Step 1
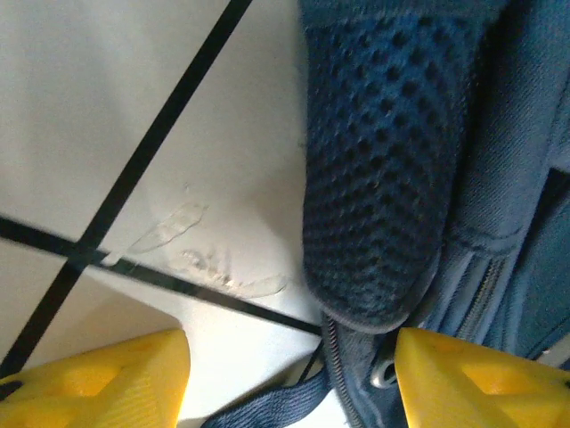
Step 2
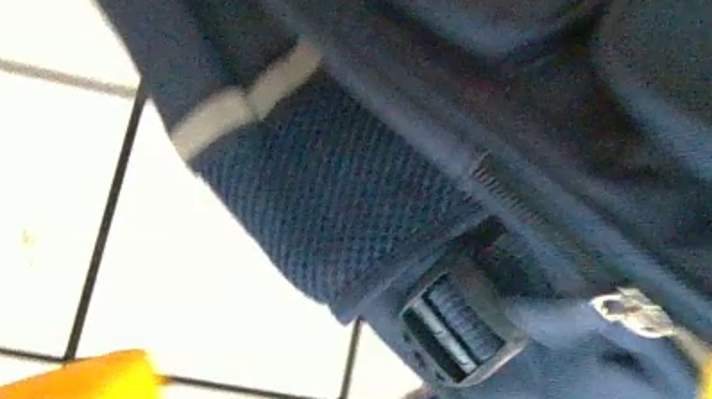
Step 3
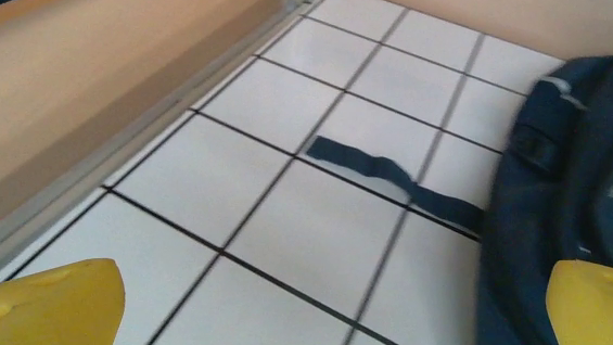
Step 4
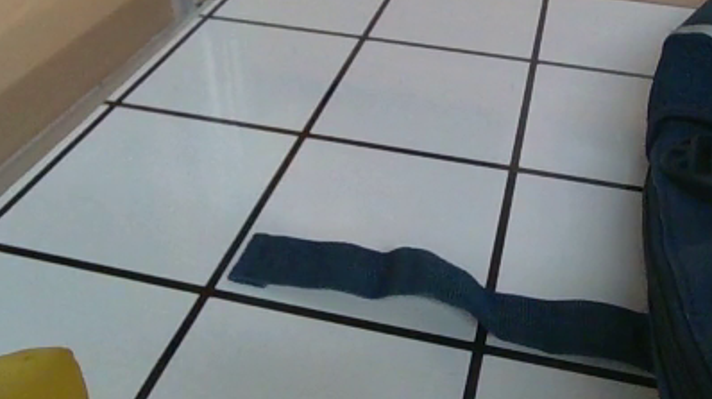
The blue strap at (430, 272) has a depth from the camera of 10 inches.
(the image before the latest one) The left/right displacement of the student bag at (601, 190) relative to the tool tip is 6 inches to the right.
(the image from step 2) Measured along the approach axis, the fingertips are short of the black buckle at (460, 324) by 4 inches.
